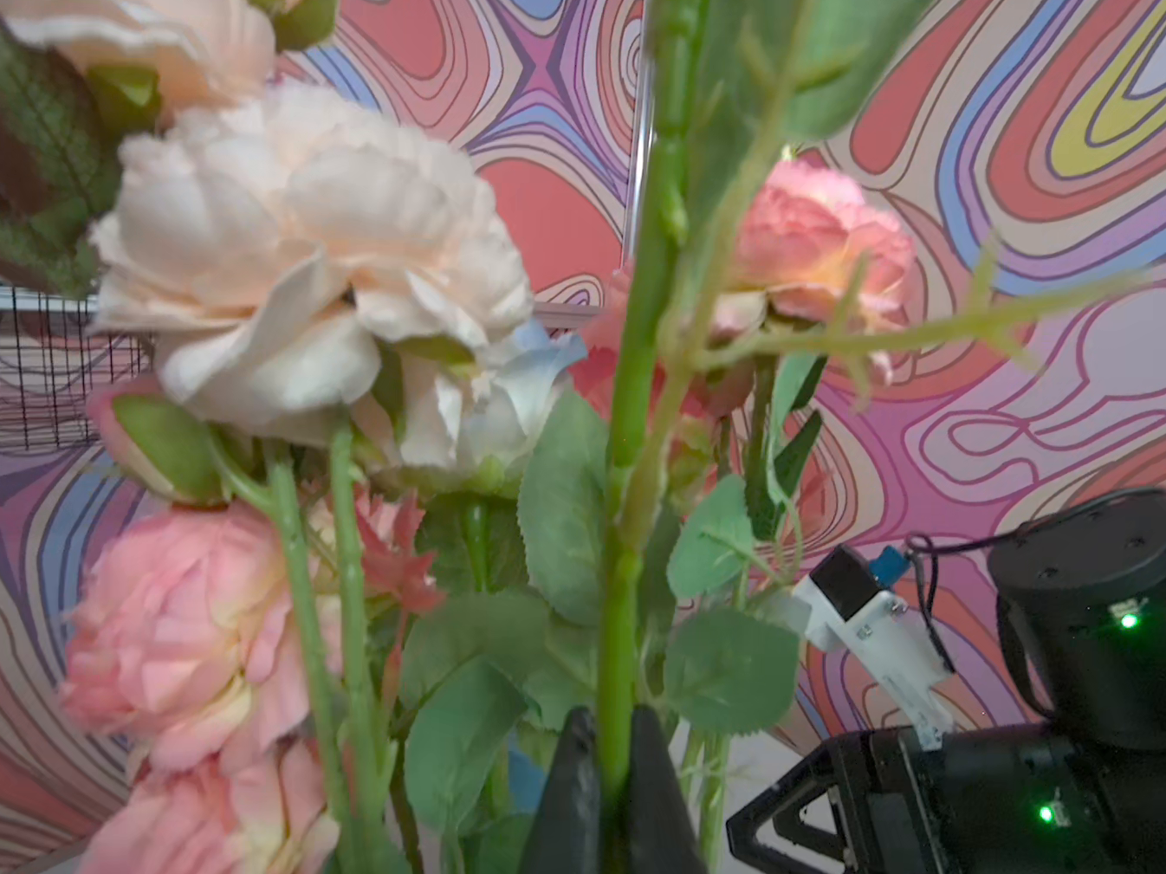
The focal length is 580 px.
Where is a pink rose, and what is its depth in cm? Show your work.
Location: (203, 864)
Edges: (90, 843), (335, 843)
Apparent size = 335 - 90 = 245 px
Actual size ≈ 4.5 cm
Depth = focal length · actual size / apparent size = 580 · 4.5 / 245 = 10.7 cm
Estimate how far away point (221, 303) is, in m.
0.098
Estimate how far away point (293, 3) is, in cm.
14.4
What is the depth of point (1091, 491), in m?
0.517
